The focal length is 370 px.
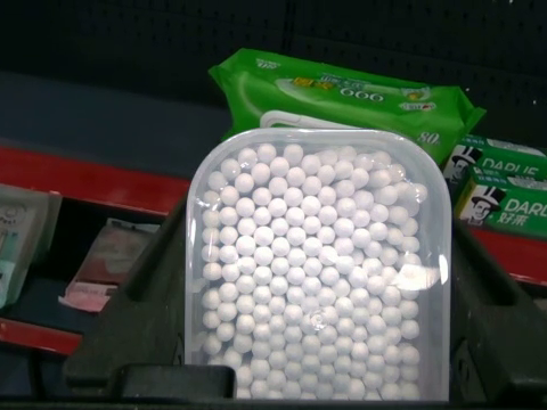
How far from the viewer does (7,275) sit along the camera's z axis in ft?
2.239

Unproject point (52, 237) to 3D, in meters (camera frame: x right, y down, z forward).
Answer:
(-0.471, 0.070, 0.807)

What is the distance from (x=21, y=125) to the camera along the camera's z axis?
0.400 m

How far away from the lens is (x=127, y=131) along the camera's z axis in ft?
1.351

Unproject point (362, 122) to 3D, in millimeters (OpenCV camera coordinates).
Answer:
(70, -64, 292)

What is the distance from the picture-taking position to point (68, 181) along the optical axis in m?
0.377

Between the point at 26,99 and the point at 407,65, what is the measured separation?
504 millimetres

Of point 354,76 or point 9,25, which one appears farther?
point 9,25

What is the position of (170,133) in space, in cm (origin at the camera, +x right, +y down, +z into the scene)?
(-11.3, -7.8, 41.6)

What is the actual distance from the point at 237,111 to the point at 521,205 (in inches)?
10.72

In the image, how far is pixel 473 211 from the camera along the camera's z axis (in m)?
0.350

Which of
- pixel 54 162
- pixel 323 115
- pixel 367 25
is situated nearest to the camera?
pixel 323 115

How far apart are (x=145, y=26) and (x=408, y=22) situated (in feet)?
1.272

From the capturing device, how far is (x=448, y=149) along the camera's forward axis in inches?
11.75

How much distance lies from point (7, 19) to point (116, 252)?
43.5cm

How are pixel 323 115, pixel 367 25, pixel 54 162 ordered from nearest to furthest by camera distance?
pixel 323 115
pixel 54 162
pixel 367 25

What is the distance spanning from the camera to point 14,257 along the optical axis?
69.1cm

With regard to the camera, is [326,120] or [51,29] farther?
[51,29]

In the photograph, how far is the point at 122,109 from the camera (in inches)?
17.46

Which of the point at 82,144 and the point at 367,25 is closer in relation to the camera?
the point at 82,144

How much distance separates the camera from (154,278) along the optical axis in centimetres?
9.1

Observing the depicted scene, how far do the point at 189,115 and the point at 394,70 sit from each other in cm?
31.3

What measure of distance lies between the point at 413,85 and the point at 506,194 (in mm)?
131
